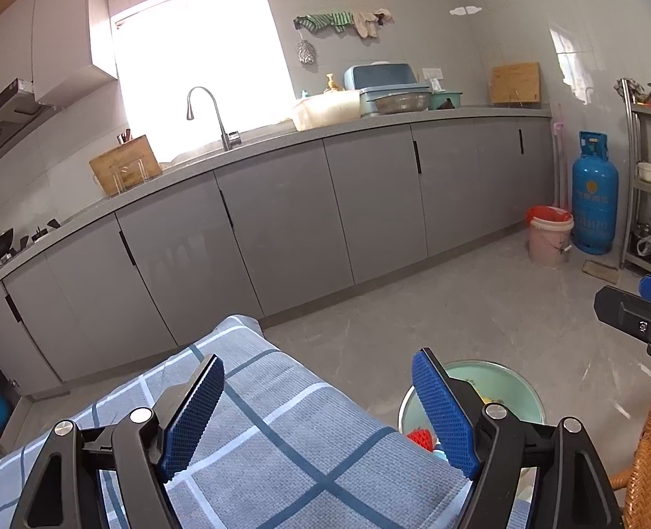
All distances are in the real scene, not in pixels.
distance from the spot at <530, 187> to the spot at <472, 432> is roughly 197.7 centimeters
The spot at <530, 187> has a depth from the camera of 149.7 centimeters.
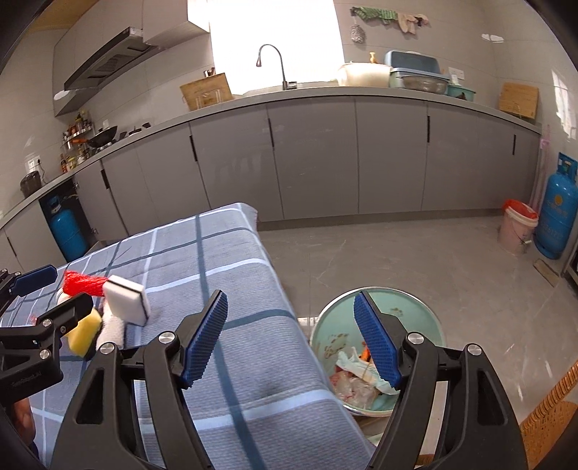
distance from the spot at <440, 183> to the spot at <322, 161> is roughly 72.6 centimeters
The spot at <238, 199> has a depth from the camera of 122.4 centimeters.
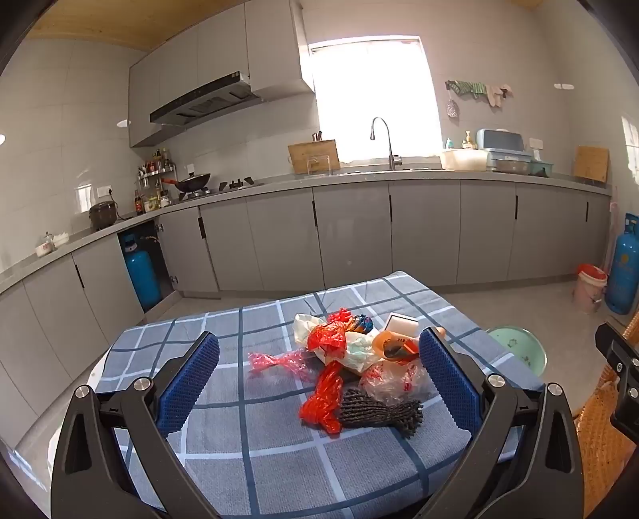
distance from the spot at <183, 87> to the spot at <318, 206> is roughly 157.4 centimeters
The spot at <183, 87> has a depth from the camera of 142.3 centimeters.
